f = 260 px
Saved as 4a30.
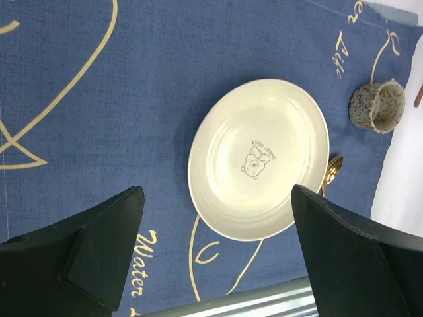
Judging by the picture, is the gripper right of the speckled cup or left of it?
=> left
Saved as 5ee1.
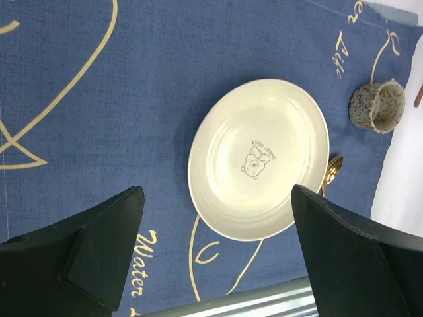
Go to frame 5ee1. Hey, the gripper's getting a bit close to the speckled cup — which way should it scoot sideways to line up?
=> right
